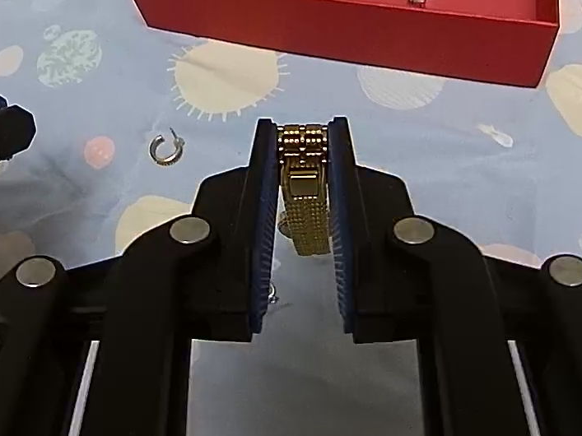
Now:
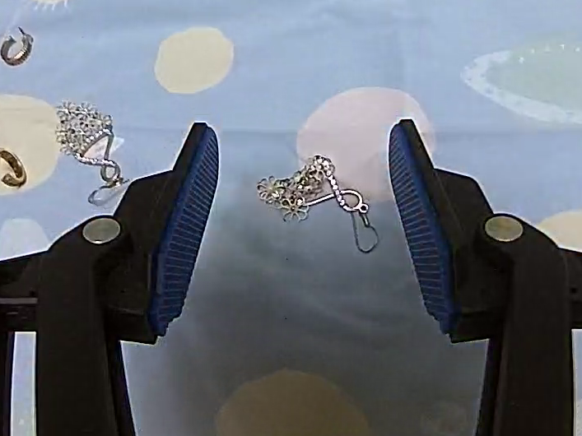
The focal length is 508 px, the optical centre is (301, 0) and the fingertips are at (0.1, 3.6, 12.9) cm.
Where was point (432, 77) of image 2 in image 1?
[556, 241]
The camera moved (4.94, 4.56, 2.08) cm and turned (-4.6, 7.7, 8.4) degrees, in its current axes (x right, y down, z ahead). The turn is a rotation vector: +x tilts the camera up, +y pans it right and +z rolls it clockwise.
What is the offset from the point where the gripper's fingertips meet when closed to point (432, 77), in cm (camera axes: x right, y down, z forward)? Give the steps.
In image 1: (556, 241)
Lens distortion: too large to triangulate
Estimated depth ≈ 18.4 cm
Right of the camera ≈ 4.9 cm
Down from the camera ≈ 2.9 cm
From the fingertips = (right, down, depth) - fingertips = (4.9, 2.9, 18.4) - (0.1, 3.6, 12.9) = (4.8, -0.7, 5.5) cm
Between the fingers? no
